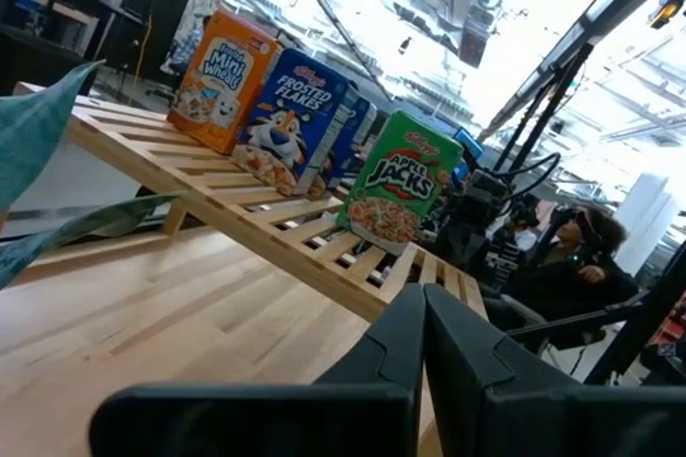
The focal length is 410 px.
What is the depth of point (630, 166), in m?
4.782
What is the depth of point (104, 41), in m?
3.803
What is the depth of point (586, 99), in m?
4.773
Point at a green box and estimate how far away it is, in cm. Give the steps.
Position in the image: (413, 159)
Edge pixels: (365, 165), (432, 202)
Span in pixels = √((432 − 365)² + (202 − 165)²) = 77 px
Real span ≈ 7.7 cm
Depth = focal length × real span ÷ span in pixels = 410 × 7.7 ÷ 77 = 41.0 cm
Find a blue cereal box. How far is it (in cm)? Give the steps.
Position in the image: (302, 105)
Edge pixels: (254, 104), (332, 143)
Span in pixels = √((332 − 254)² + (143 − 104)²) = 87 px
Real span ≈ 8.3 cm
Depth = focal length × real span ÷ span in pixels = 410 × 8.3 ÷ 87 = 39.1 cm
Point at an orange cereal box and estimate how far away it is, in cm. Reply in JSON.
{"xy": [238, 52], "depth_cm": 39.4}
